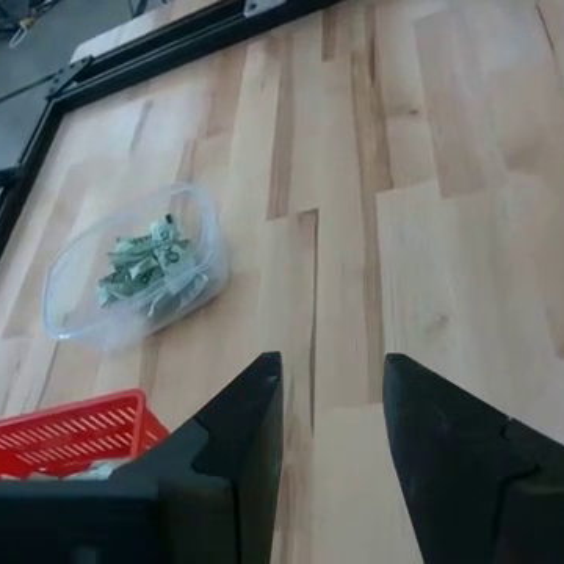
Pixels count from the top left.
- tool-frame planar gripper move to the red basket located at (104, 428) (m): 0.122 left, 0.129 down
